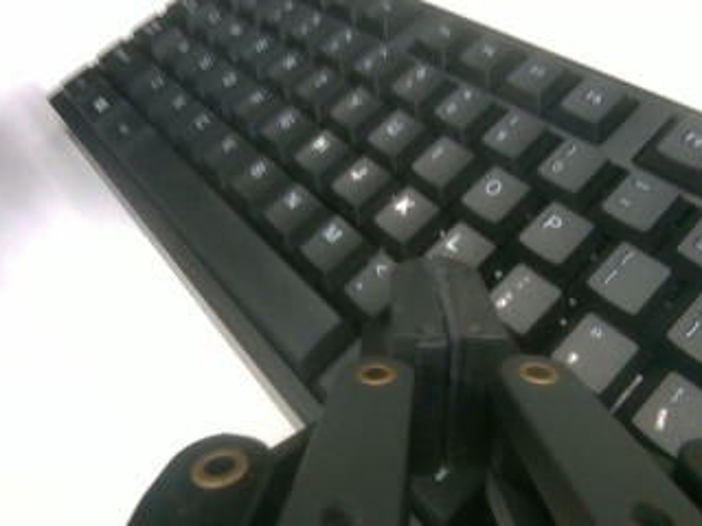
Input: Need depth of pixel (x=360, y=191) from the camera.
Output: 13.5 cm.
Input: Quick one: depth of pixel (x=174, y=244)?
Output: 15.4 cm.
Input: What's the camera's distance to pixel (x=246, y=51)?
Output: 18.5 cm.
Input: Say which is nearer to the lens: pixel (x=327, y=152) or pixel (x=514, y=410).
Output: Pixel (x=514, y=410).
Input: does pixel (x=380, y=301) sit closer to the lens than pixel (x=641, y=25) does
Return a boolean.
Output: True
